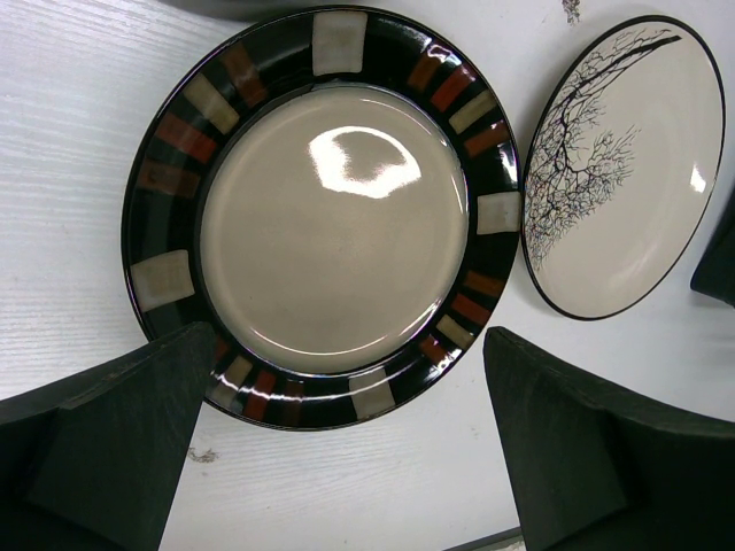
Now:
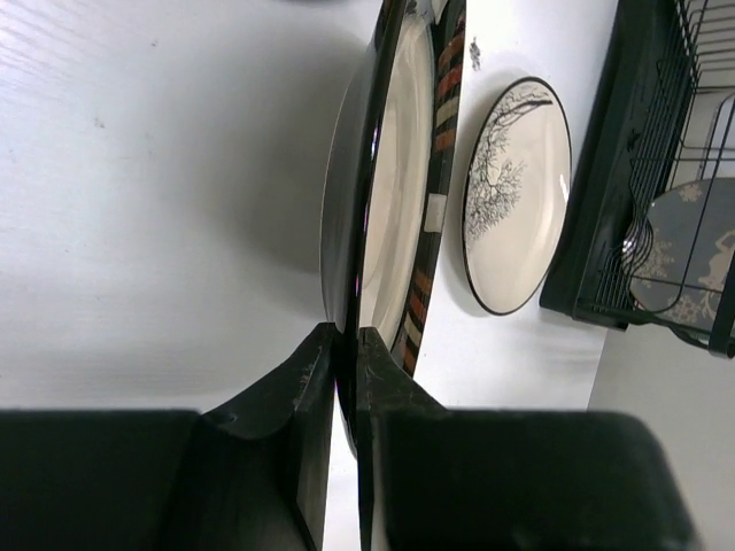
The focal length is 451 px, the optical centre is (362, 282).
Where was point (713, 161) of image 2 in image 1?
out of view
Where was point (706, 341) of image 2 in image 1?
out of view
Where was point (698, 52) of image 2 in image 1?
out of view
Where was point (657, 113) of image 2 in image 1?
out of view
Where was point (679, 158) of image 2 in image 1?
out of view
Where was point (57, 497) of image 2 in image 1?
on the gripper
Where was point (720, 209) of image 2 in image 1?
out of view
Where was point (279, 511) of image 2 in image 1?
on the gripper
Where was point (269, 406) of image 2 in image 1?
on the gripper
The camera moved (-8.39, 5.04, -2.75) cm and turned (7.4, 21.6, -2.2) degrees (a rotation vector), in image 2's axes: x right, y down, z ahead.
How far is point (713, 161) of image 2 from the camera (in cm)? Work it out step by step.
Same point in image 1: out of view, so can't triangulate
Estimated depth ~ 68.8 cm
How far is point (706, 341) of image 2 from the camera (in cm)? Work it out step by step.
Same point in image 1: out of view, so can't triangulate
Estimated depth ~ 44.1 cm
